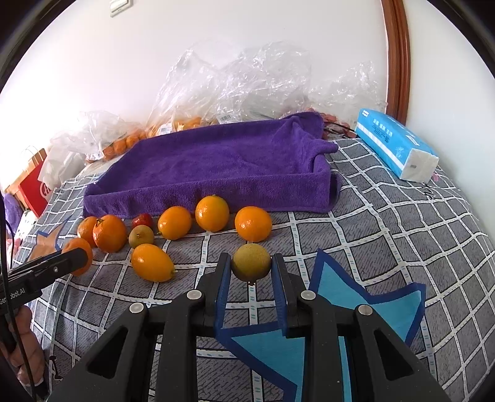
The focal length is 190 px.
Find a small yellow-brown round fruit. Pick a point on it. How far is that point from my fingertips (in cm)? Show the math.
Where the fingertips would meet: pixel (252, 263), depth ≈ 12.9 cm
Small yellow-brown round fruit: pixel (251, 261), depth ≈ 10.6 cm
Ahead = object depth - fingertip depth = 10.6 - 12.9 = -2.3 cm
Right of the fingertips ≈ -0.1 cm
Down from the fingertips ≈ -0.7 cm
Straight-line distance = √(ahead² + right² + down²) = √((-2.3)² + (-0.1)² + (-0.7)²) = 2.4 cm
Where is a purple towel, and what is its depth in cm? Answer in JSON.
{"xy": [272, 165], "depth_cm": 26.3}
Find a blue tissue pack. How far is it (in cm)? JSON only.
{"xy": [404, 152], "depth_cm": 19.0}
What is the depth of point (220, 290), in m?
0.080
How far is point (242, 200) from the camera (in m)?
0.192
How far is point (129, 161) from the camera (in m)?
0.298
